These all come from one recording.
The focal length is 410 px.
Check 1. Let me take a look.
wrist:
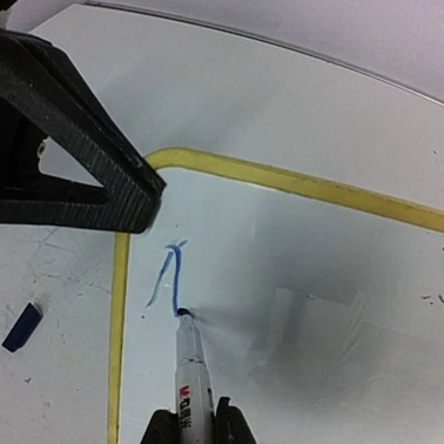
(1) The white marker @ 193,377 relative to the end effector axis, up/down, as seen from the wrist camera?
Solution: Up 0.3 cm
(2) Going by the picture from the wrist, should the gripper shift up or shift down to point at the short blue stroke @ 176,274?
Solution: Up
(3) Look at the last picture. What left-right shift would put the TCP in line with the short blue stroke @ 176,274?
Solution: Left 0.8 cm
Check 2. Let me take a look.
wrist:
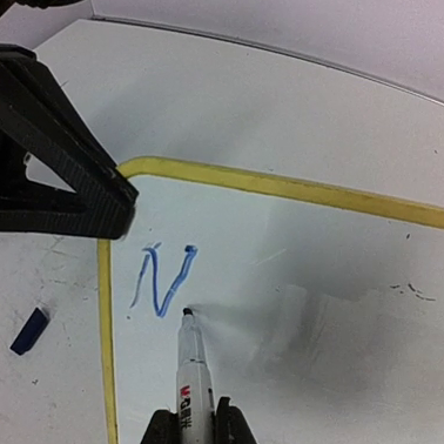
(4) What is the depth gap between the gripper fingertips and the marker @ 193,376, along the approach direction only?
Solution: About 1.5 cm
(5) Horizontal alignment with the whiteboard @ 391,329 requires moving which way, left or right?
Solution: Right
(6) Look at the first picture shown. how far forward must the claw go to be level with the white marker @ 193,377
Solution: About 1.6 cm
